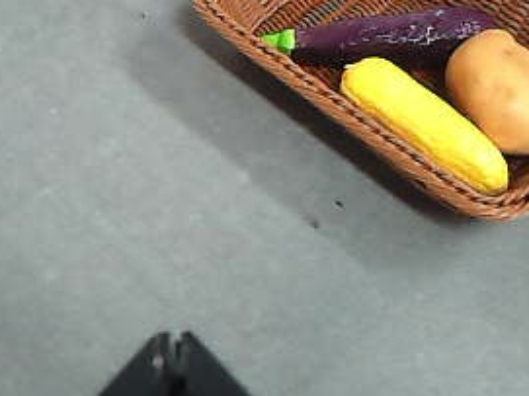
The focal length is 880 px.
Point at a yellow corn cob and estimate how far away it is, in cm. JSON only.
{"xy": [377, 84], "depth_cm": 60.9}
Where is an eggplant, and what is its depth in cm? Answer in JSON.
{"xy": [416, 39], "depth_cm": 64.7}
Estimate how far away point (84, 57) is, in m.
0.72
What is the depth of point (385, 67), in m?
0.62
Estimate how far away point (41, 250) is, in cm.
61.5
